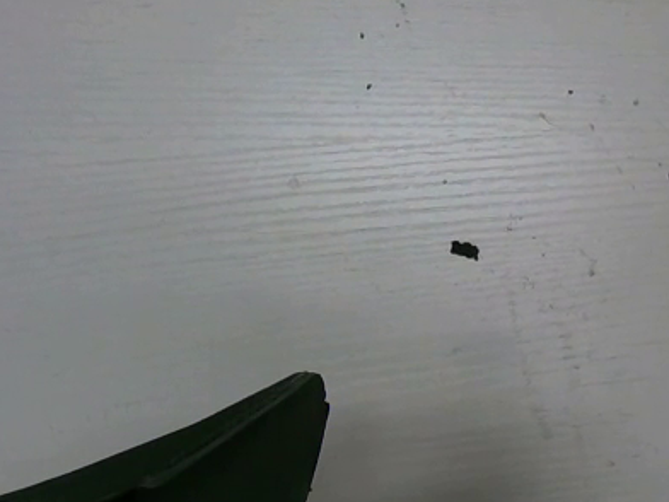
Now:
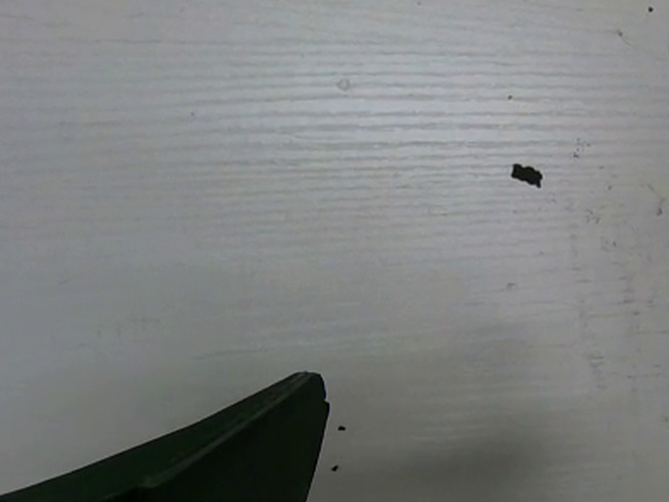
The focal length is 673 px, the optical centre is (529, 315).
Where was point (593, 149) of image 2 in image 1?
[525, 221]
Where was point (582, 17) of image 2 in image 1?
[508, 105]
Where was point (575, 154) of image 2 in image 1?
[509, 227]
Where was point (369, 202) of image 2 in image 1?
[322, 285]
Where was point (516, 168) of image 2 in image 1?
[454, 244]
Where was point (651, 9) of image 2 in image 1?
[570, 92]
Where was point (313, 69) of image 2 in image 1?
[266, 172]
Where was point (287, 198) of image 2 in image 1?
[249, 288]
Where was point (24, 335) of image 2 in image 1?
[23, 424]
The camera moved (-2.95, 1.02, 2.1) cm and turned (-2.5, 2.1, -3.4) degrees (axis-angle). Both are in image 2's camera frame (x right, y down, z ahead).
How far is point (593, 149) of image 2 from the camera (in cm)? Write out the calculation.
In image 1: (525, 221)
Lens distortion: small
With the camera's turn undone = (525, 221) rotated by (2.5, -2.1, 3.4) degrees = (507, 190)
Shift in x = 507 - 593 = -86 px
Pixels from centre = 507 - 529 = -22 px
Depth = (focal length × move right - pixels from centre × move ahead) / shift = (673 × (-2.95) - (-22) × 2.1) / (-86) = (-1985.35 - (-46.2)) / (-86) = -1939.15 / (-86) = 22.5 cm
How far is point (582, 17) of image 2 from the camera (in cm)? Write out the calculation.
In image 1: (508, 105)
Lens distortion: small
With the camera's turn undone = (508, 105) rotated by (2.5, -2.1, 3.4) degrees = (496, 70)
Shift in x = 496 - 582 = -86 px
Pixels from centre = 496 - 529 = -33 px
Depth = (focal length × move right - pixels from centre × move ahead) / shift = (673 × (-2.95) - (-33) × 2.1) / (-86) = (-1985.35 - (-69.3)) / (-86) = -1916.05 / (-86) = 22.3 cm
